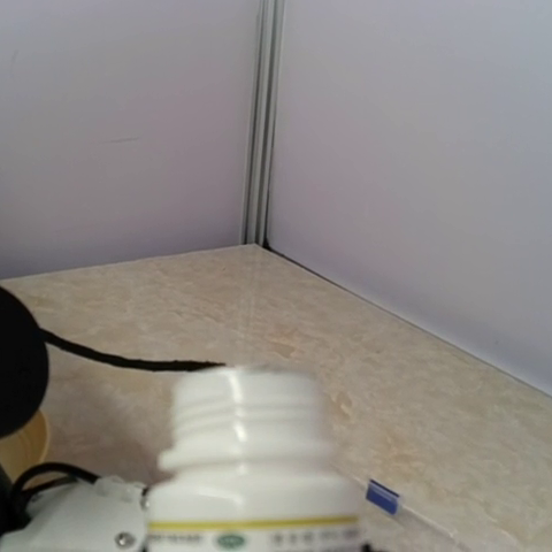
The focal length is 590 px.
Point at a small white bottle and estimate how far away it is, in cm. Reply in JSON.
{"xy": [254, 485], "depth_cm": 7.4}
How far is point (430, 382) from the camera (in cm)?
60.6
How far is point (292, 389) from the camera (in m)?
0.084
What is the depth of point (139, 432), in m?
0.489
